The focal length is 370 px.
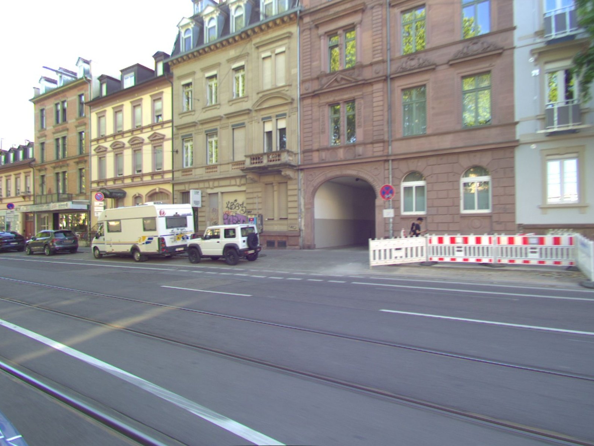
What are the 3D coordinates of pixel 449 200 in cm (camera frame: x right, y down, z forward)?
(671, -98, 1675)

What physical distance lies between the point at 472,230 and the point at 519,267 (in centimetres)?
395

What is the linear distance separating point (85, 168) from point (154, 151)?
9.45 m

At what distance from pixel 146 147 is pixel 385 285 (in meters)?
23.5

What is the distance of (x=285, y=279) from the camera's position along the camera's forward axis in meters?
11.7

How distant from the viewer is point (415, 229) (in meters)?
15.0

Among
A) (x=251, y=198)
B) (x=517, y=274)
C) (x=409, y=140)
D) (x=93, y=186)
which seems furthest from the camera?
(x=93, y=186)

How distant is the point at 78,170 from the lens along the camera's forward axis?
32881 millimetres

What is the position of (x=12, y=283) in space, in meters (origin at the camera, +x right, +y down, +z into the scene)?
(-8.47, 1.74, 10.58)

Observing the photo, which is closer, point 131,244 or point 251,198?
point 131,244

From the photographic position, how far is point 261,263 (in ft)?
54.3

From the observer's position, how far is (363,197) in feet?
90.0

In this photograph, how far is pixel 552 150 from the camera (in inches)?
588

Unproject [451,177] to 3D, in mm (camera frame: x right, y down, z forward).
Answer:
(6788, -1955, 16700)

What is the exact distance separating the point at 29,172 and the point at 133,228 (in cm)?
2838

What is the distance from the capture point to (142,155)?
27975 millimetres

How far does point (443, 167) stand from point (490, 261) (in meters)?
5.45

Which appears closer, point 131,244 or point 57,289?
point 57,289

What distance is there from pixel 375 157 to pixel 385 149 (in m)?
0.65

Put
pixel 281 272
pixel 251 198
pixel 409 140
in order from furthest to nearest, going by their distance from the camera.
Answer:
pixel 251 198
pixel 409 140
pixel 281 272

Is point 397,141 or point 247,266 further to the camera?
point 397,141

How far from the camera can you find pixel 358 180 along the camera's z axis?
21152mm

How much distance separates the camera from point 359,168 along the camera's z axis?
18.8 metres
